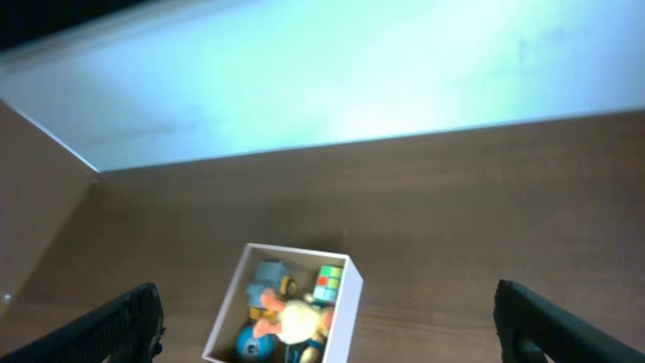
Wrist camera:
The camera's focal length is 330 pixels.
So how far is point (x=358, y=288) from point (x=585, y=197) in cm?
About 41.2 centimeters.

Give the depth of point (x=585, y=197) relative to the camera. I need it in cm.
About 54.5 centimeters.

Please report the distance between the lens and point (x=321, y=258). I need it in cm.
About 53.6 centimeters.

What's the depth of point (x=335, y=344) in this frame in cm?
About 45.7 centimeters.

